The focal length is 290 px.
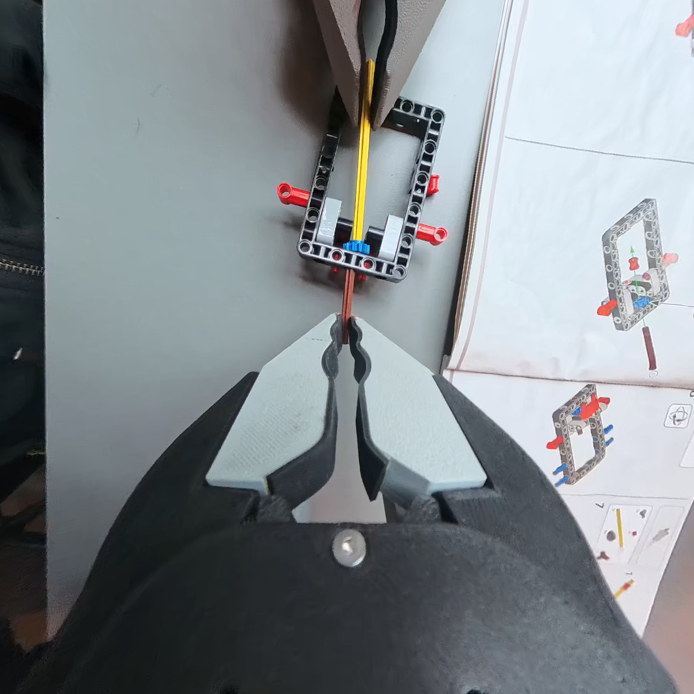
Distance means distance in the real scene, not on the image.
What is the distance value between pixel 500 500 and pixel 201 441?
0.07 metres

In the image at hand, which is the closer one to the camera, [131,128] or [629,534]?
[131,128]

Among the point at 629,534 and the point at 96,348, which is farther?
the point at 629,534

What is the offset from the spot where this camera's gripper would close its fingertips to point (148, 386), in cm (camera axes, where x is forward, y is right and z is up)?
(3.4, -12.7, -3.9)

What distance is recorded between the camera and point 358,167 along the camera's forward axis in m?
0.14

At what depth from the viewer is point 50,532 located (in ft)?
0.70

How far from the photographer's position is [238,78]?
148mm

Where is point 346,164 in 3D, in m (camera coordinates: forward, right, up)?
(0.158, 0.000, 0.099)

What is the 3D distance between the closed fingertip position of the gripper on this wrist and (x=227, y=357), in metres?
0.08

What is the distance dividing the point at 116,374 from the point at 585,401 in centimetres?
30.0

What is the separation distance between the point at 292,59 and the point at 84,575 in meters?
0.37

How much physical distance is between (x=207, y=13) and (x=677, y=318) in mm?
298

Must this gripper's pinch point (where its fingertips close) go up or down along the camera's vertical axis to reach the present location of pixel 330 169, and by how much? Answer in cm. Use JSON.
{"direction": "up", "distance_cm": 7.5}

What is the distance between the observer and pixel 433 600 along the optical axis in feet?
0.14

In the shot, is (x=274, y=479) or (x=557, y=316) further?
(x=557, y=316)

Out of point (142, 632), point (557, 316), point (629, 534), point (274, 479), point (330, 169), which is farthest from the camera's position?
point (629, 534)

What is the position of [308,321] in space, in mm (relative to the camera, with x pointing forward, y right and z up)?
(178, -23, 15)

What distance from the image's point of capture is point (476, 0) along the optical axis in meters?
0.14

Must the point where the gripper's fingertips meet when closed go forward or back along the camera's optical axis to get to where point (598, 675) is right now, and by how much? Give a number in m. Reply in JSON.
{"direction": "back", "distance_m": 0.115}

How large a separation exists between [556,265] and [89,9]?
0.888ft

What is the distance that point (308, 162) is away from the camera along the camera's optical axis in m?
0.16

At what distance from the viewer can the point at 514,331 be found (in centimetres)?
16.9

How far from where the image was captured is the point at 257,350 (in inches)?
7.16

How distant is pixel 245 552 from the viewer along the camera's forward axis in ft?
0.16

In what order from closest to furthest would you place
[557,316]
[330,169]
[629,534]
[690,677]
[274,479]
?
[274,479]
[330,169]
[557,316]
[629,534]
[690,677]

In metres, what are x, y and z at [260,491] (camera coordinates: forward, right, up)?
(0.063, -0.019, -0.031)

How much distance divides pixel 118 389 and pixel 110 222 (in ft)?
0.33
